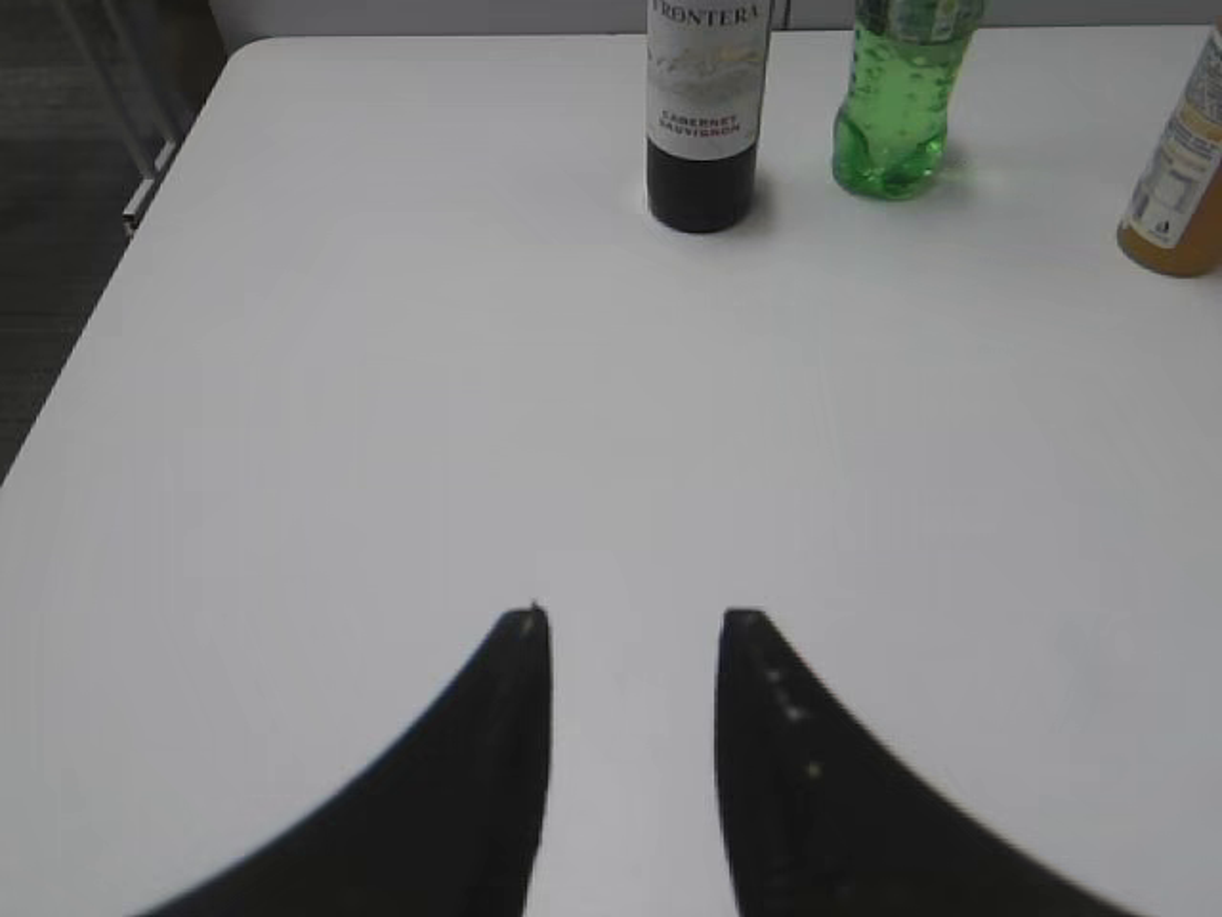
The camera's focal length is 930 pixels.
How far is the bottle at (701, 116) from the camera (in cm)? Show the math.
True span ~ 6.1 cm
Edges: (648, 116), (758, 116)
Span in pixels = 758 - 648 = 110 px
Distance from the camera = focal length * true span / span in pixels = 930 * 6.1 / 110 = 51.6 cm
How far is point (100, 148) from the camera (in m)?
2.005
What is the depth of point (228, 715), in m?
0.378
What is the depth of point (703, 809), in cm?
34.4
